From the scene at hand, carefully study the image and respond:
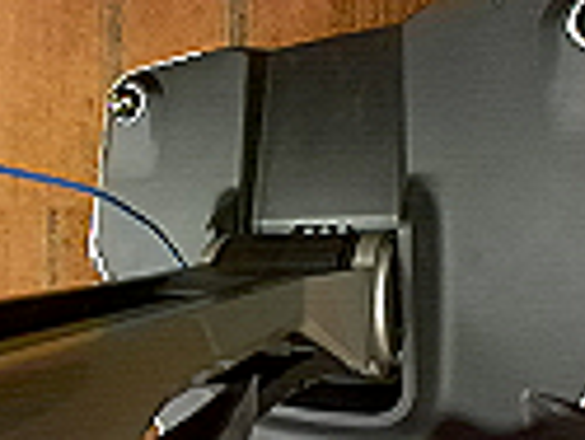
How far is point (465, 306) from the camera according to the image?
1.176 feet

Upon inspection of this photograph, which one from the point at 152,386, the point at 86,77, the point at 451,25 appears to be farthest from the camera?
the point at 86,77

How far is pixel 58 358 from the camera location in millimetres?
129

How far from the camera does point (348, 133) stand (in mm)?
469

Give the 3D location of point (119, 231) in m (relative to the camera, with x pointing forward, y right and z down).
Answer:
(0.584, -0.227, 0.016)

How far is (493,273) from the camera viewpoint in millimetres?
356

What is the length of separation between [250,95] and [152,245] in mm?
225

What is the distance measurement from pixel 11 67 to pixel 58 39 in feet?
0.601

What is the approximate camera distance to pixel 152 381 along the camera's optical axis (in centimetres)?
15.5

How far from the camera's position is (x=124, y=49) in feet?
3.180

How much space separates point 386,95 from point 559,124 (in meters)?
0.175

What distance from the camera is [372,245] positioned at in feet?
1.083

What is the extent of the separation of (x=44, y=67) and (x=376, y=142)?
98.6 cm

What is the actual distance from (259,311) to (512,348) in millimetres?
251

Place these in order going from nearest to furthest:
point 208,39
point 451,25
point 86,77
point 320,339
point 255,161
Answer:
point 320,339, point 451,25, point 255,161, point 208,39, point 86,77

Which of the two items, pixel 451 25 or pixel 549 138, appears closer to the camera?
pixel 549 138

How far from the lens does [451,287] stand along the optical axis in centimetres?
36.4

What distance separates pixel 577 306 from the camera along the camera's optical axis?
12.98 inches

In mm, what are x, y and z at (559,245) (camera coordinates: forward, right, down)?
(341, 227, 22)

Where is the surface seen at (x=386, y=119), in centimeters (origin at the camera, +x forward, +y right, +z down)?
(44.9, 10.1, -10.9)

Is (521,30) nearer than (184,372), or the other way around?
(184,372)

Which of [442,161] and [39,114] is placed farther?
[39,114]

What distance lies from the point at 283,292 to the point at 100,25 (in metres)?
1.002
